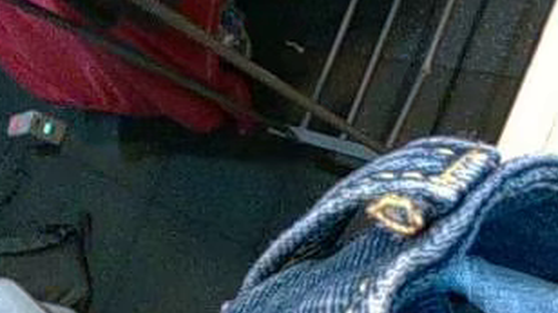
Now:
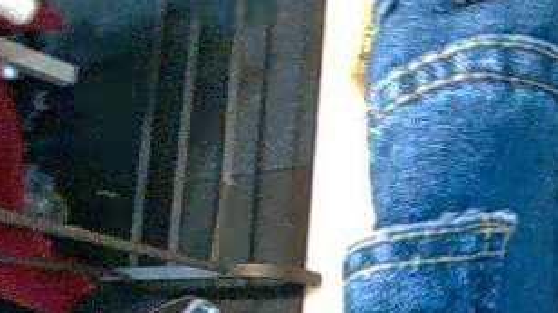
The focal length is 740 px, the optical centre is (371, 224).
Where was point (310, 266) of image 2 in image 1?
hidden
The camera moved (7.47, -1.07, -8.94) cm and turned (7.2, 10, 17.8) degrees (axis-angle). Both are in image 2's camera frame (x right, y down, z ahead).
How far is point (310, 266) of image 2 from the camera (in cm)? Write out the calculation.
In image 1: hidden, so can't triangulate
Depth by eye ≈ 123.7 cm
